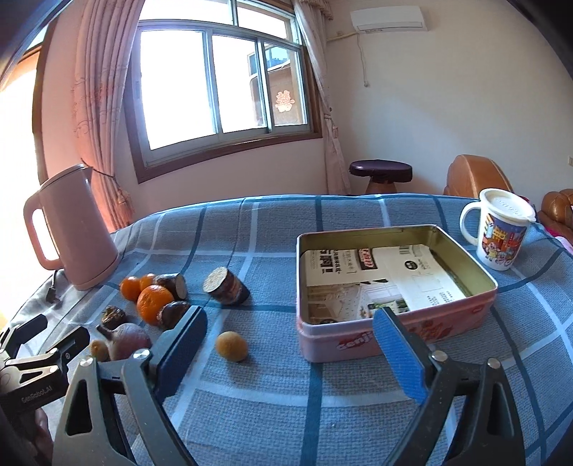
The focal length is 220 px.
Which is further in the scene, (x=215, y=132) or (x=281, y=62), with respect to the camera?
(x=281, y=62)

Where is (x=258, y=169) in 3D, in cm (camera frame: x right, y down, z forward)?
(-22.9, -58.7, 159.5)

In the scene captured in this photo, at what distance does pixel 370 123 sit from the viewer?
6.619 ft

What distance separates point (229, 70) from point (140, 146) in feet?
3.017

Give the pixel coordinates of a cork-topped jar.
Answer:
[226, 286]

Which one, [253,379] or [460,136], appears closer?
[253,379]

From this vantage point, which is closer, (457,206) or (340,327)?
(340,327)

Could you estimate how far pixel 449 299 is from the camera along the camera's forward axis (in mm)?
197

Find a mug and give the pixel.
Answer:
(500,229)

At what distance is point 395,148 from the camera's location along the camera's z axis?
200.1 centimetres

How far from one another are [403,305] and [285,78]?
2.257 meters

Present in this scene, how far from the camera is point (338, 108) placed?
2118 mm

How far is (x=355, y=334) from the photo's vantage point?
14.9 centimetres

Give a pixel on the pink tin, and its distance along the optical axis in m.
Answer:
[444,324], 0.149 m

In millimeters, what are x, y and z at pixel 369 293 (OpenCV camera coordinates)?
(91, 52, 233)

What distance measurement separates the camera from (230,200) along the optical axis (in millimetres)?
396

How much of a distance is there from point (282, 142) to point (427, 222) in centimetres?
166.7

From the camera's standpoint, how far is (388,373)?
146 millimetres

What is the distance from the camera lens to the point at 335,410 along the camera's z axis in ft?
0.418

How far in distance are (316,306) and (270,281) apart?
7.3 centimetres
